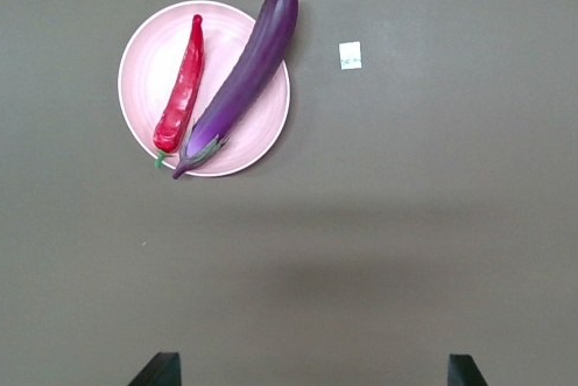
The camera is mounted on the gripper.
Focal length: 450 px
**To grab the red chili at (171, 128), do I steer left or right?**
left

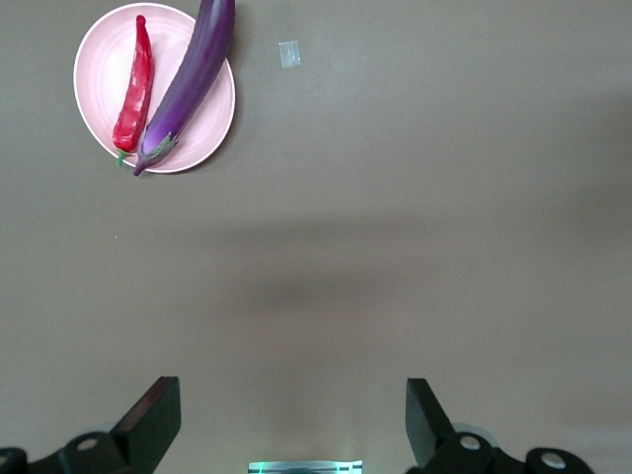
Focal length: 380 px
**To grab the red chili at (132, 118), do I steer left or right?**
left

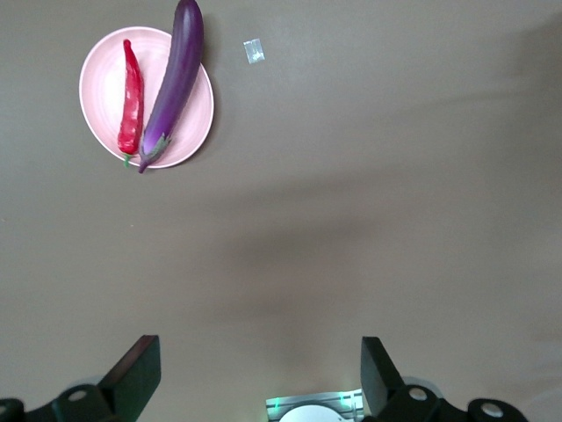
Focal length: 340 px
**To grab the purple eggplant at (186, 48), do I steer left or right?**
left

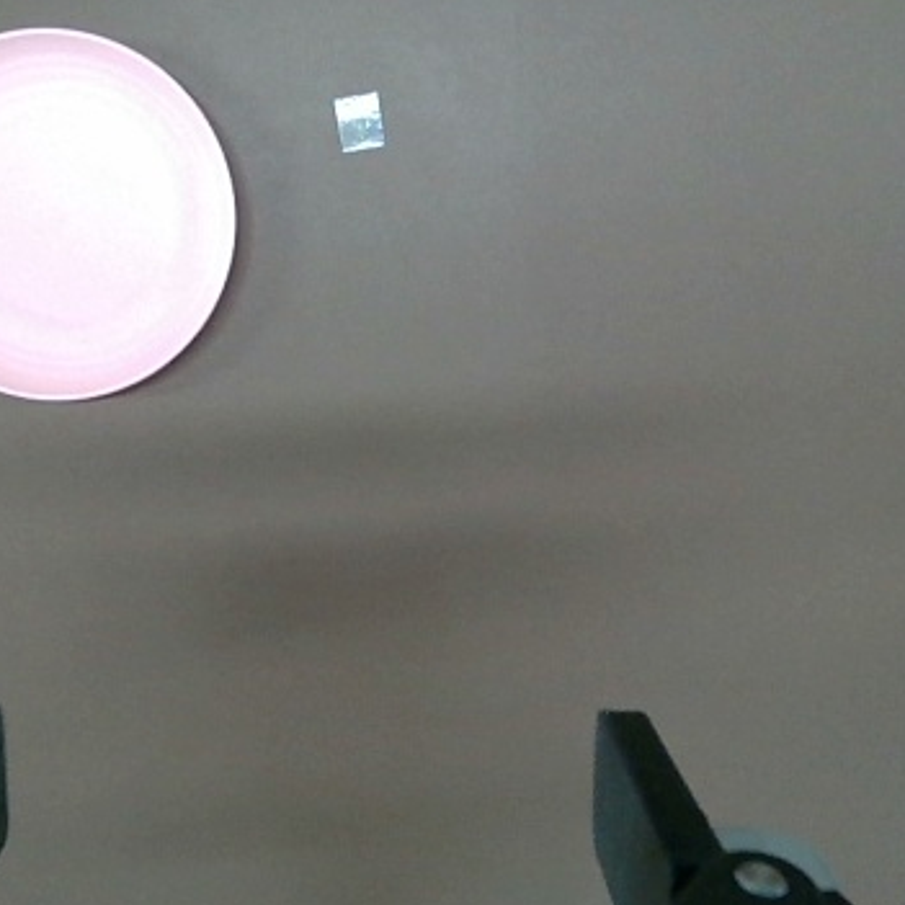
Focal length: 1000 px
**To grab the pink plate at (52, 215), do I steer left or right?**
left

